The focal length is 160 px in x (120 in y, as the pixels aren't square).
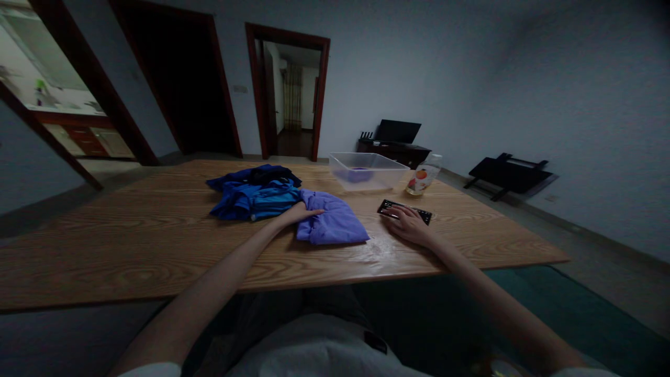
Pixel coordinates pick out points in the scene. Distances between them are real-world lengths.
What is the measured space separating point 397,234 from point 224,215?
0.490 meters

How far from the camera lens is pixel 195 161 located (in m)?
0.883

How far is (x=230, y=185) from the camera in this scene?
51.5cm

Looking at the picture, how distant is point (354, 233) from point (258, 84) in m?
2.833

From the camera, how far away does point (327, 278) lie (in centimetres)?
33.6

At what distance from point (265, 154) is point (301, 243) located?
2.814 meters

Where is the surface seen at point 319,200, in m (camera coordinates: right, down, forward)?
(-0.038, 0.054, 0.514)

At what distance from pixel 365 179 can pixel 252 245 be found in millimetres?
643

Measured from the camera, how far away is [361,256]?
1.280 feet

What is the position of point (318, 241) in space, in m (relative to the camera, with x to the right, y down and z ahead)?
(-0.031, 0.171, 0.382)

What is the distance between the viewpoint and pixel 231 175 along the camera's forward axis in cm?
53.6

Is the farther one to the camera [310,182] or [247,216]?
[310,182]

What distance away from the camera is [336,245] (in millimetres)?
416

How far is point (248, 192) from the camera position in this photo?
45.8 cm

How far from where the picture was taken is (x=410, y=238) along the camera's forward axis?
1.429ft

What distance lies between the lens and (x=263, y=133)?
2612 mm

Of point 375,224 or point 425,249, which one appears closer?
point 425,249

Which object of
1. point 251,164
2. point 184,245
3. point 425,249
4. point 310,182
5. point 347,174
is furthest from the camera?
point 251,164

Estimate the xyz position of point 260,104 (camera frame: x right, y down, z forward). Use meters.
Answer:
(-1.031, -1.593, 2.340)

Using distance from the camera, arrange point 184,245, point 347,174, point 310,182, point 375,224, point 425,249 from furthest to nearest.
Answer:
1. point 310,182
2. point 347,174
3. point 375,224
4. point 425,249
5. point 184,245

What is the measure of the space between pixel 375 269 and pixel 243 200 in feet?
1.324

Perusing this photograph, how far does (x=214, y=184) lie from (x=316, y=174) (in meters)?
0.430
